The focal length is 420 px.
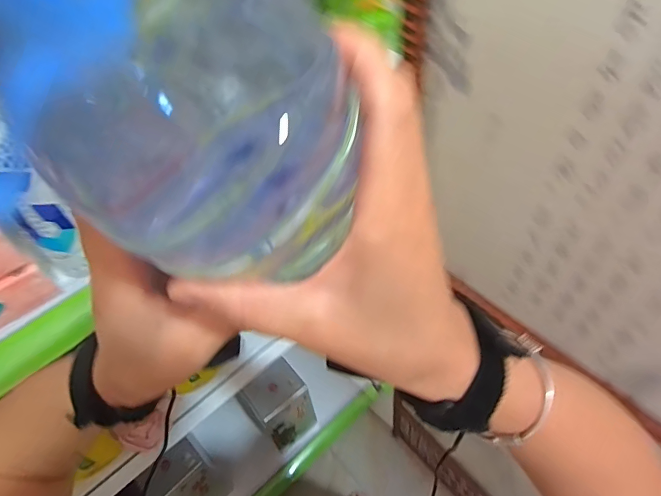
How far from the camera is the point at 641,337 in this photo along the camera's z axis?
1.254 feet

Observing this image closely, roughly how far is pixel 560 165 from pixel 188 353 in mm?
319

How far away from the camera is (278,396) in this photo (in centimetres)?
112.1

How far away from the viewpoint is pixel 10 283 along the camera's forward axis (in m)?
0.443

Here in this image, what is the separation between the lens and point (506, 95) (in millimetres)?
345

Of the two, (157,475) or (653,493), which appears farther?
(157,475)

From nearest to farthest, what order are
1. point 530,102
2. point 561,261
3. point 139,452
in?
point 530,102
point 561,261
point 139,452

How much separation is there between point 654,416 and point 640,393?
24 mm

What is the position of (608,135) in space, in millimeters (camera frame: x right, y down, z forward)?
(202, -82, 304)

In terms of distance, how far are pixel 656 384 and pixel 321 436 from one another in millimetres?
1059

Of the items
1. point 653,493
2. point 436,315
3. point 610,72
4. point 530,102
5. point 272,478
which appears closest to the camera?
point 436,315

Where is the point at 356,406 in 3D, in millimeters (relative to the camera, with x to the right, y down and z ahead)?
(83, 513, 1359)

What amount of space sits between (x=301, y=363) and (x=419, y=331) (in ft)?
4.061

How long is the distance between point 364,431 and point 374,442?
5.0cm

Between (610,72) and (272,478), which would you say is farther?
(272,478)

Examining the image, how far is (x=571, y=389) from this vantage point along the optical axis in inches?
10.68

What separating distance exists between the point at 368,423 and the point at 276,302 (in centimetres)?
138.0

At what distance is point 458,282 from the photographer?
21.86 inches

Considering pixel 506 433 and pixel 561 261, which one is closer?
pixel 506 433

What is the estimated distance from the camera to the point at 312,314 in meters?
0.156

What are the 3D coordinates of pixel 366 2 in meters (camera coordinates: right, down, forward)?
(0.050, -0.338, 0.578)

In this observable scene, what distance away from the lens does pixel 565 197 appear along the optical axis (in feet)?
1.184

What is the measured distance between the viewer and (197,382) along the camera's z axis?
80.1 centimetres
